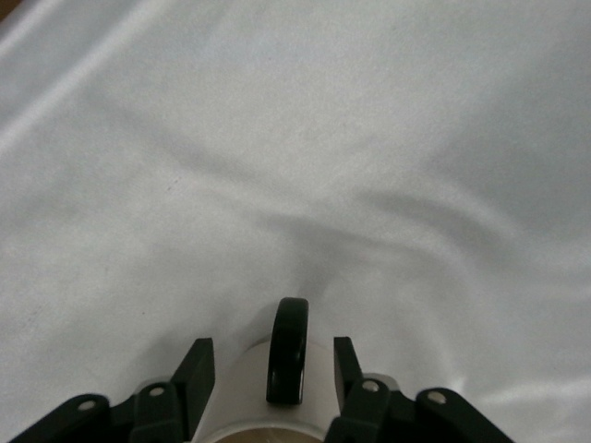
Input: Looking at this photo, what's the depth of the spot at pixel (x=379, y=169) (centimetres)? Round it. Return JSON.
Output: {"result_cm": 21}
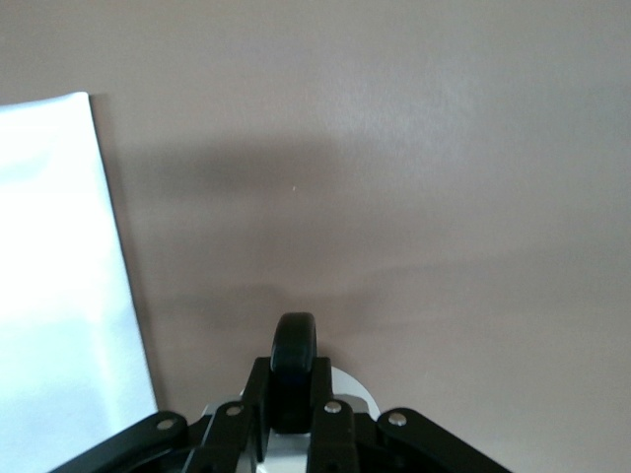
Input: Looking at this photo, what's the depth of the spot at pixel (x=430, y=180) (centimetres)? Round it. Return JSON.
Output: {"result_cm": 22}
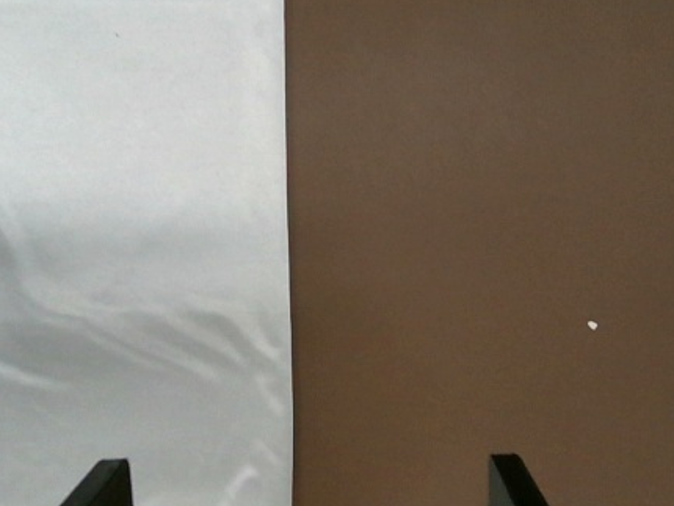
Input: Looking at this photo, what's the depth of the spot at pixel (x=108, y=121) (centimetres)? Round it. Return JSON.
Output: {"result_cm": 55}
